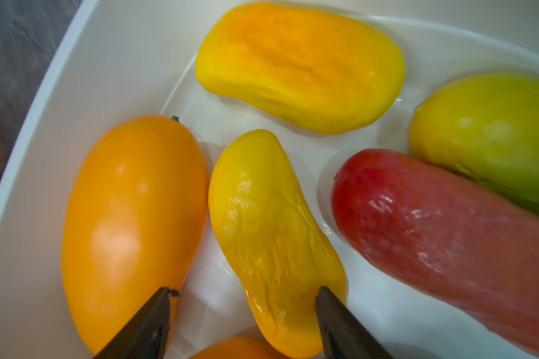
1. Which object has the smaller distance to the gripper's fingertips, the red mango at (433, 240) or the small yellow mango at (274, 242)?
small yellow mango
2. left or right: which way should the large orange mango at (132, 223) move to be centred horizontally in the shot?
right
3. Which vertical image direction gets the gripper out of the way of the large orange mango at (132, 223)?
down
